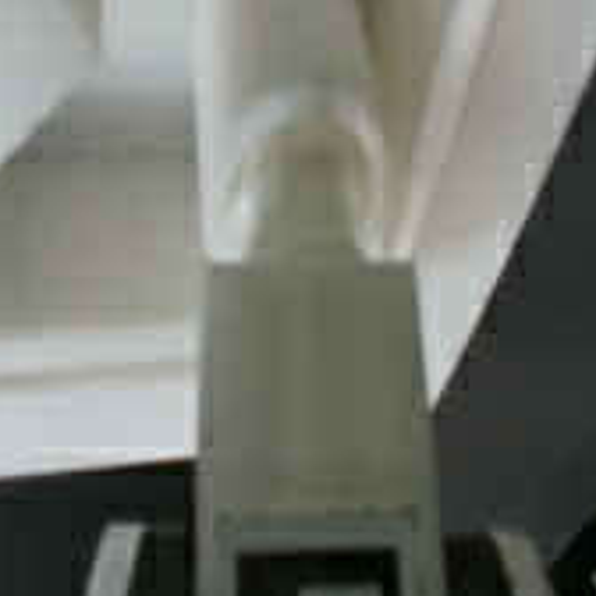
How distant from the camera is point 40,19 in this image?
0.06 meters

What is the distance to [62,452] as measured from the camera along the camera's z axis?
0.12 meters

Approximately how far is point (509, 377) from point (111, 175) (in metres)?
0.15

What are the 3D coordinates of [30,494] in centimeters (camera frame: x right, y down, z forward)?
(-9.1, 3.8, 19.0)

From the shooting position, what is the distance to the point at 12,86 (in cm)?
6.7

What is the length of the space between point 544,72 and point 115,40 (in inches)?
3.05

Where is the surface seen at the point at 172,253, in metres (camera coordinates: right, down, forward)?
(-0.025, -0.005, 0.112)

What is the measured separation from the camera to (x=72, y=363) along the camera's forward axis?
0.11m

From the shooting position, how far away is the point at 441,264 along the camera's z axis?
117 millimetres

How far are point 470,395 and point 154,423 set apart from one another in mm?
129

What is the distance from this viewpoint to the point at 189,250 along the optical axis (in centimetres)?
11.3

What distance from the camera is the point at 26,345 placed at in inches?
3.99

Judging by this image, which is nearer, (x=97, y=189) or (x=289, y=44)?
(x=289, y=44)

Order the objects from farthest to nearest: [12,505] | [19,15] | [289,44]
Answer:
[12,505], [289,44], [19,15]

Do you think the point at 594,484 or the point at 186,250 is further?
the point at 594,484

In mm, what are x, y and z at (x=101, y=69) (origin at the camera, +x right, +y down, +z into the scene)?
(-38, -25, 107)

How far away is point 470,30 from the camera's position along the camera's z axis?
0.09 meters

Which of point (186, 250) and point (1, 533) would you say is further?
point (1, 533)

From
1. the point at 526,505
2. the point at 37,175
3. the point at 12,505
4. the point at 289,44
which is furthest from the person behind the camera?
the point at 526,505

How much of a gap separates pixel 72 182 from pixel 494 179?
83mm

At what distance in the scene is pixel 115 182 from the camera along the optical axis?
0.11m

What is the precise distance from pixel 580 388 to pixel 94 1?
20.9 centimetres

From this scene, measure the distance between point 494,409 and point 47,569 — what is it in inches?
6.99
